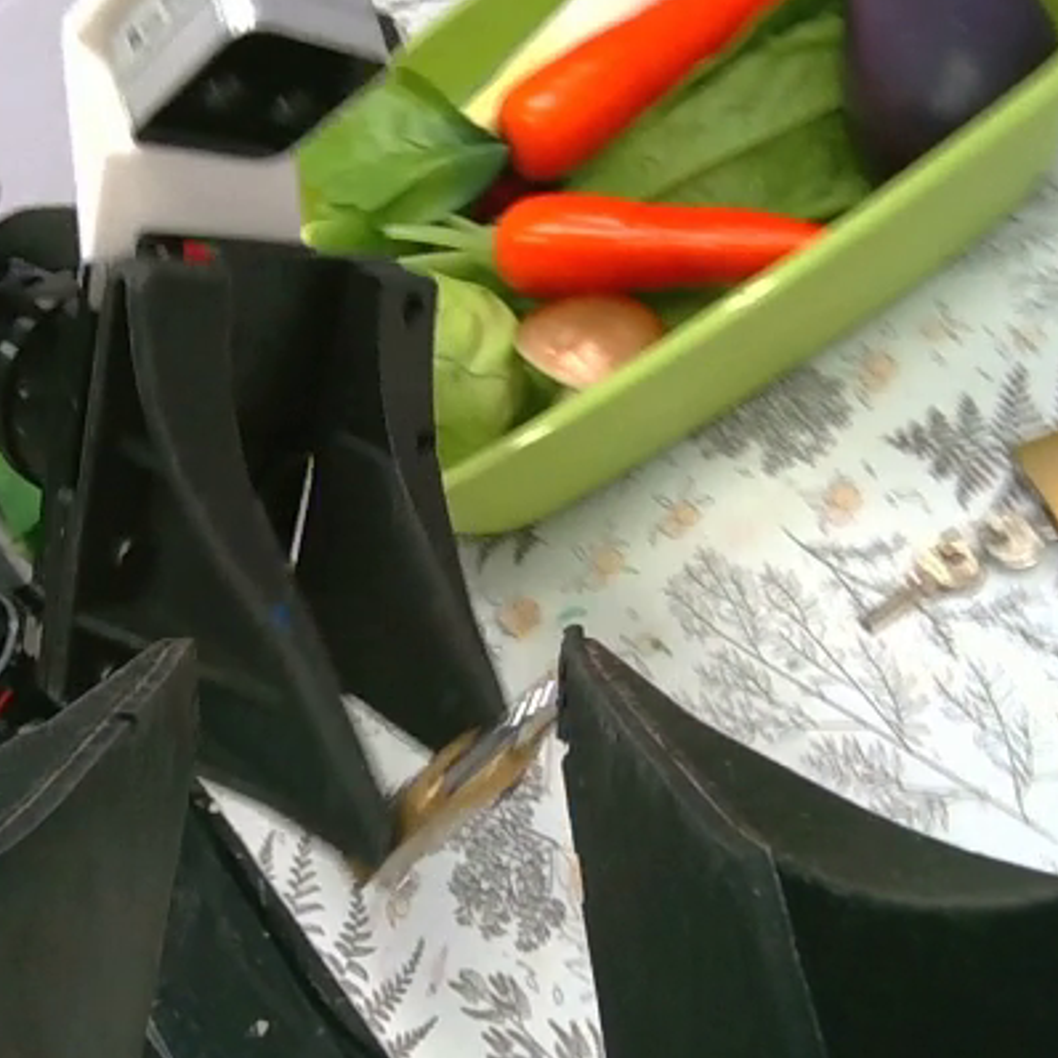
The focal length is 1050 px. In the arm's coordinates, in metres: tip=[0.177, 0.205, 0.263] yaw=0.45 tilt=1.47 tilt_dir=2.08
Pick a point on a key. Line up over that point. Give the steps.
Key: at (950, 570)
Spot straight below the gripper: (783, 959)
Error right in the image ≈ 0.081 m
Error up in the image ≈ 0.119 m
Image right, in the arm's axes = (cos(yaw), sin(yaw)) = (cos(0.45), sin(0.45)) = (0.900, 0.435)
Image up, in the arm's axes = (-sin(yaw), cos(yaw)) = (-0.435, 0.900)
Move = error right · image right + error up · image up = 0.081 · (0.900, 0.435) + 0.119 · (-0.435, 0.900) = (0.021, 0.142) m
New position = tip + move = (0.177, 0.205) + (0.021, 0.142) = (0.198, 0.347) m
Distance to move = √(0.021² + 0.142²) = 0.144 m
Lined up already (within 0.02 m)? 0.144 ≥ 0.02, so no
